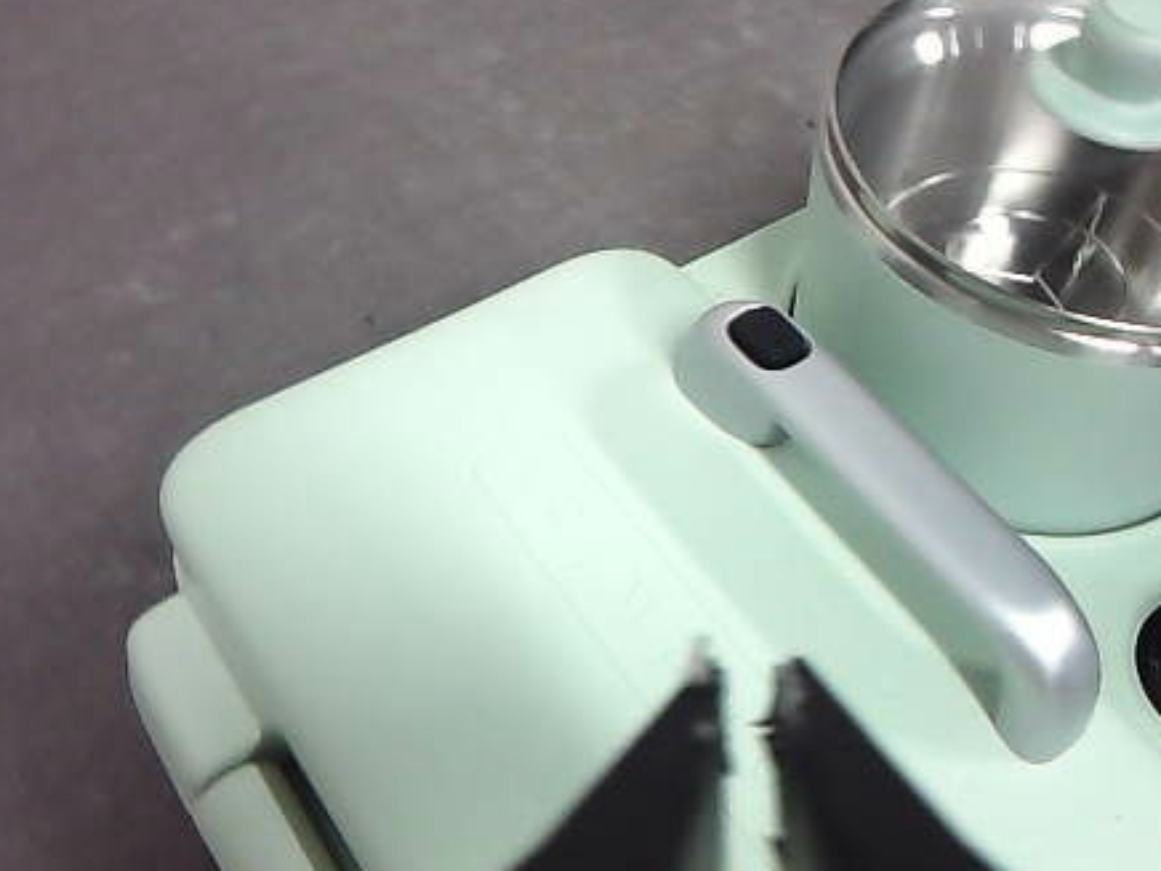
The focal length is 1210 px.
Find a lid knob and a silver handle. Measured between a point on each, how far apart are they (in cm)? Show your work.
Lid knob: pixel (1119, 83), depth ≈ 31.9 cm
Silver handle: pixel (983, 595), depth ≈ 27.3 cm
Offset in the image plane ≈ 13.5 cm
Depth offset = 31.9 - 27.3 = 4.6 cm
Total distance = √(offset in the image plane² + depth offset²) = √(13.5² + 4.6²) = 14.3 cm
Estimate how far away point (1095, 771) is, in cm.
28.5
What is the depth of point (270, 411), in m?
0.334
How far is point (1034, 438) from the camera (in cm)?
33.3
